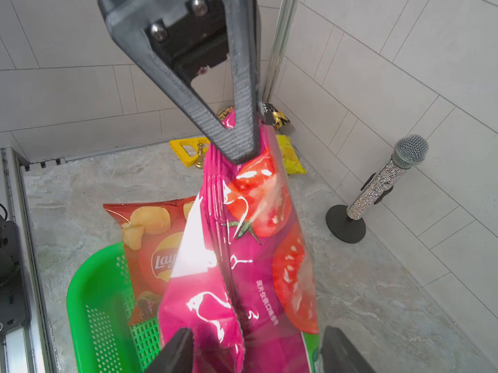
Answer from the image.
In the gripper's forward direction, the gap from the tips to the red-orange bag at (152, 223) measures 0.218 metres.
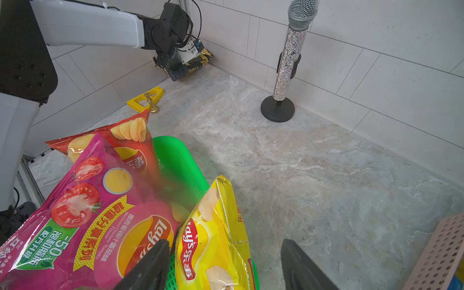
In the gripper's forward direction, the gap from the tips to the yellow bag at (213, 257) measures 0.063 metres.
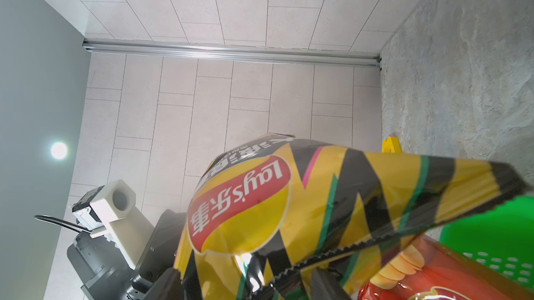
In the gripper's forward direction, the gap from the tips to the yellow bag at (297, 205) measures 0.009 metres.
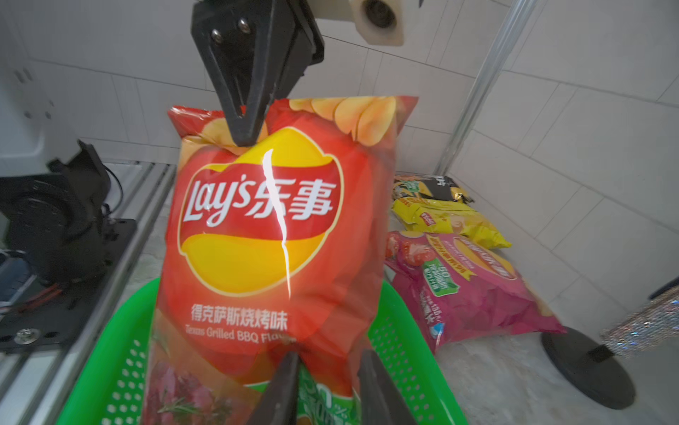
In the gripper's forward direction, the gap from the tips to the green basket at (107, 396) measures 0.033 metres.
